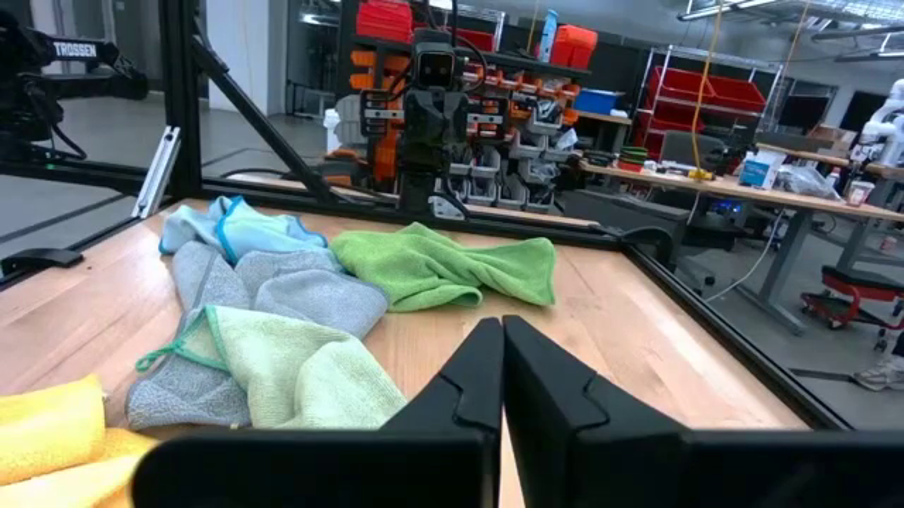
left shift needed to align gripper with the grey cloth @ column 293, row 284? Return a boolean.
True
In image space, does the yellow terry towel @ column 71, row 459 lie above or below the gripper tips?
The yellow terry towel @ column 71, row 459 appears below the gripper tips in the image.
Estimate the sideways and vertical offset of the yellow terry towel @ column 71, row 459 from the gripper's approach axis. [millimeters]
Go 213 millimeters to the left and 128 millimeters down.
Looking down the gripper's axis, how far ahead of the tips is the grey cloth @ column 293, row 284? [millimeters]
About 301 millimeters, forward only.
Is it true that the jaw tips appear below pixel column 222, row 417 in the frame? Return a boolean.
False.
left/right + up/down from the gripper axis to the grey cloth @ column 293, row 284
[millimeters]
Aligning the claw with the grey cloth @ column 293, row 284 in the tool frame takes 163 millimeters to the left and 121 millimeters down.
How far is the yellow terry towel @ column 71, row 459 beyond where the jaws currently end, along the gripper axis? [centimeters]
9.1 centimeters from the fingertips.
